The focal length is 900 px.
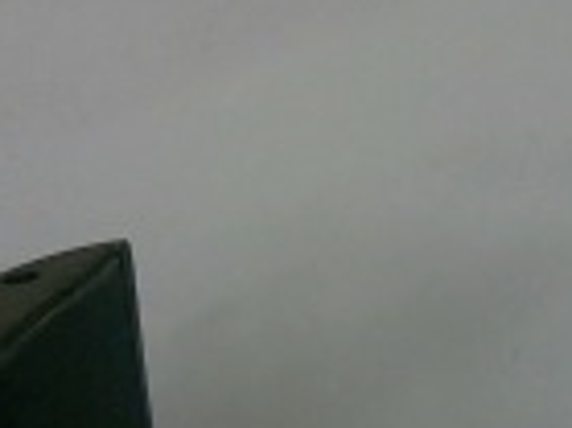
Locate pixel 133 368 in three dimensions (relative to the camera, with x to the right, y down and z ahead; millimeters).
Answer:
(-14, 15, 92)

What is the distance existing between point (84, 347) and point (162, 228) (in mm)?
84

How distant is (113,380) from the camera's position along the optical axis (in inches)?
3.50

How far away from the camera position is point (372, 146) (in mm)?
177

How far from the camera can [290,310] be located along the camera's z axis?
0.158m

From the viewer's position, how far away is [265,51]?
192mm

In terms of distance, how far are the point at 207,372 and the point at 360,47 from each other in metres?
0.077

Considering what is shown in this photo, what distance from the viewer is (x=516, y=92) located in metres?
0.182

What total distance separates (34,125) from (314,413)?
79 mm

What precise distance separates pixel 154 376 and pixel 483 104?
0.272 feet

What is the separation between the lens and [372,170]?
6.83 inches

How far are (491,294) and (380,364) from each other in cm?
2.4

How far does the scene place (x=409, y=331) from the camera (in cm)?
15.4

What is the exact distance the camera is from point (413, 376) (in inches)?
5.89

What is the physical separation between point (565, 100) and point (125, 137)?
8.7cm

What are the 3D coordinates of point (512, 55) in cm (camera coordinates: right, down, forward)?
(4.9, -3.4, 18.8)

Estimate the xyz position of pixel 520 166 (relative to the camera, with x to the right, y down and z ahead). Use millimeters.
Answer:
(46, -10, 172)

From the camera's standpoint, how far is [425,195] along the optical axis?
0.170 meters
